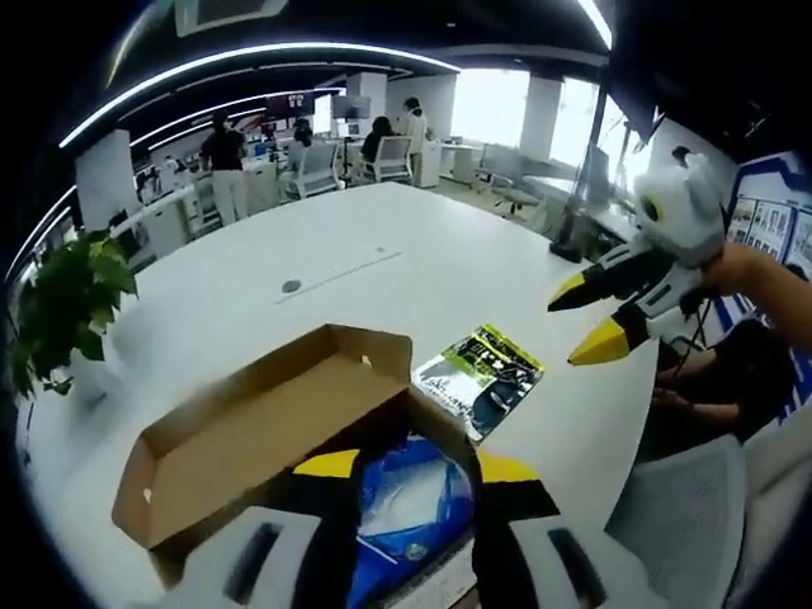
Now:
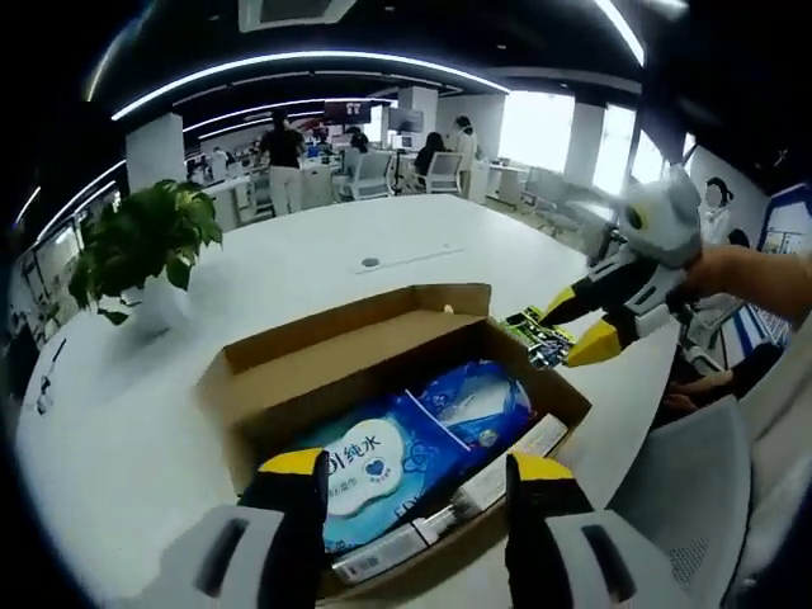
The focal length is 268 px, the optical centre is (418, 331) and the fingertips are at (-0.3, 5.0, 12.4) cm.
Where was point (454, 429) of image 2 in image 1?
[376, 542]
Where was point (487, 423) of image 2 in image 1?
[414, 535]
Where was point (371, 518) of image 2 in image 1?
out of view
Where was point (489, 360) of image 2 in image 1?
[421, 437]
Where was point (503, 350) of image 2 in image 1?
[434, 428]
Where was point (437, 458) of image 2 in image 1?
[359, 573]
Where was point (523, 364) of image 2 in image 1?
[457, 446]
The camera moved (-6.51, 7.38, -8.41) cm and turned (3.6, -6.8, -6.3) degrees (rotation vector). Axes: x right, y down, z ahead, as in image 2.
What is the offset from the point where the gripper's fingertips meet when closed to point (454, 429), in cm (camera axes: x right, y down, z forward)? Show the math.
Same point in image 1: (376, 542)
Lens distortion: too large to triangulate
Depth: about 23.2 cm
Right of the camera: about 3.3 cm
Down from the camera: about 8.9 cm
From the fingertips = (right, down, depth) - fingertips = (3.3, 8.9, 23.2) - (-0.3, 5.0, 12.4) = (3.6, 3.9, 10.8) cm
Is that point where the fingertips would close? no
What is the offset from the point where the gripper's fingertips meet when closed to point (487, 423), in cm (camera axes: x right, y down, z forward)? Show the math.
Same point in image 1: (414, 535)
Lens distortion: too large to triangulate
Depth: about 23.0 cm
Right of the camera: about 6.3 cm
Down from the camera: about 8.4 cm
From the fingertips = (right, down, depth) - fingertips = (6.3, 8.4, 23.0) - (-0.3, 5.0, 12.4) = (6.6, 3.4, 10.6) cm
Is that point where the fingertips would close? no
